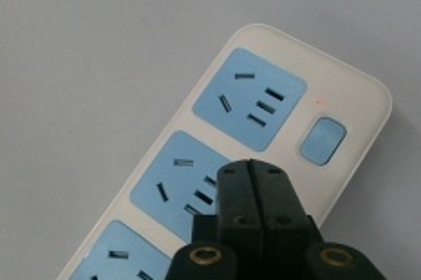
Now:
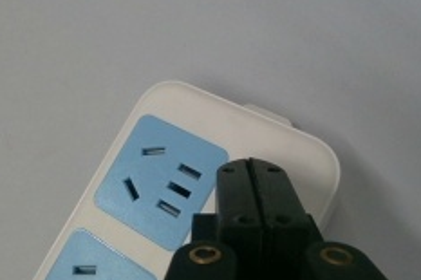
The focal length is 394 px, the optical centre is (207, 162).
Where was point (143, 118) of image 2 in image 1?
[237, 50]
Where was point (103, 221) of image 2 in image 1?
[200, 126]
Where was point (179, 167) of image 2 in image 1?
[266, 90]
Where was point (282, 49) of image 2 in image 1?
[340, 15]
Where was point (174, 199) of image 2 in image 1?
[261, 114]
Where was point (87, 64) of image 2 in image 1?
[165, 5]
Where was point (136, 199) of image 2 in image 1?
[229, 111]
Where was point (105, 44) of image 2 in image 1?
out of view
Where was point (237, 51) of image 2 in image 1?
[301, 12]
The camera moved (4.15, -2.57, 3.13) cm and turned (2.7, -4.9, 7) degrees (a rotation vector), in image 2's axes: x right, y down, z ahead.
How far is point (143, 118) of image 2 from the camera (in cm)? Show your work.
In image 1: (237, 50)
Lens distortion: small
Without the rotation = (237, 50) rotated by (-2.7, 4.9, -7) degrees = (258, 64)
Parallax in x = 258 - 143 = 115 px
Pixels from centre = 258 - 207 = 51 px
Depth = (focal length * move right - pixels from centre * move ahead) / parallax = (394 * 4.15 - 51 * 3.13) / 115 = (1635.1 - 159.63) / 115 = 1475.47 / 115 = 12.8 cm
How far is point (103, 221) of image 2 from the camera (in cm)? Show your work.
In image 1: (200, 126)
Lens distortion: small
Without the rotation = (200, 126) rotated by (-2.7, 4.9, -7) degrees = (230, 144)
Parallax in x = 230 - 103 = 127 px
Pixels from centre = 230 - 207 = 23 px
Depth = (focal length * move right - pixels from centre * move ahead) / parallax = (394 * 4.15 - 23 * 3.13) / 127 = (1635.1 - 71.99) / 127 = 1563.11 / 127 = 12.3 cm
